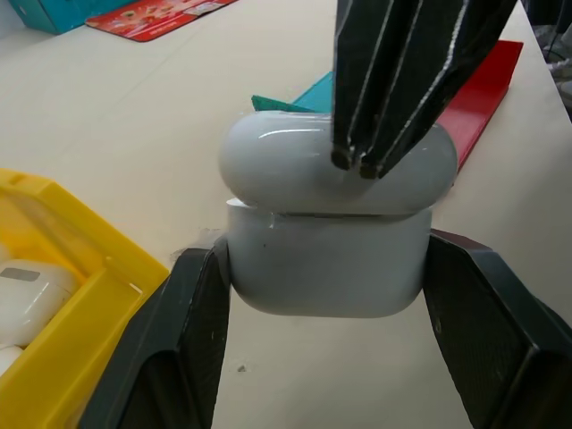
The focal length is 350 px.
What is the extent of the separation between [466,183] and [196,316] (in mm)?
202

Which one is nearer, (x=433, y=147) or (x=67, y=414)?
(x=433, y=147)

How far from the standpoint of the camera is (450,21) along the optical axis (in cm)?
5.4

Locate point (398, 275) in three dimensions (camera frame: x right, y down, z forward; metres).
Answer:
(0.027, 0.013, 0.083)

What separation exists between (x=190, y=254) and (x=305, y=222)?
27 millimetres

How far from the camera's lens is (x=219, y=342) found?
3.13 inches

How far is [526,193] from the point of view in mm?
204

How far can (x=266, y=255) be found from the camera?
83 millimetres

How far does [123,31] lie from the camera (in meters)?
0.525

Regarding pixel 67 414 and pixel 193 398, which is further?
pixel 67 414

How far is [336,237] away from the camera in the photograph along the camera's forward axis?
79 millimetres

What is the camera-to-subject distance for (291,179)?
7.0cm

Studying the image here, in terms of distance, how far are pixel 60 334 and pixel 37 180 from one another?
65 millimetres

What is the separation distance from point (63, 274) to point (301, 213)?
158mm

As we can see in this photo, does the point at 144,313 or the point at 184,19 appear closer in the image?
the point at 144,313

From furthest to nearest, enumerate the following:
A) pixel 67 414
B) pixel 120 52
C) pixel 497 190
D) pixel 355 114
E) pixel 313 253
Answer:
pixel 120 52
pixel 497 190
pixel 67 414
pixel 313 253
pixel 355 114

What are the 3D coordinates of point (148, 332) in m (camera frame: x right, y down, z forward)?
(-0.023, 0.019, 0.061)

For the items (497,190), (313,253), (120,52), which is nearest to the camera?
(313,253)

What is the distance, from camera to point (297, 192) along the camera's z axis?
0.232ft

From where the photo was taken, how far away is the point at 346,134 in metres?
0.060

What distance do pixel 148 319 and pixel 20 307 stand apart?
0.149 meters

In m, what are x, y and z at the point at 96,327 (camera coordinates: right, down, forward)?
(-0.075, 0.043, 0.139)
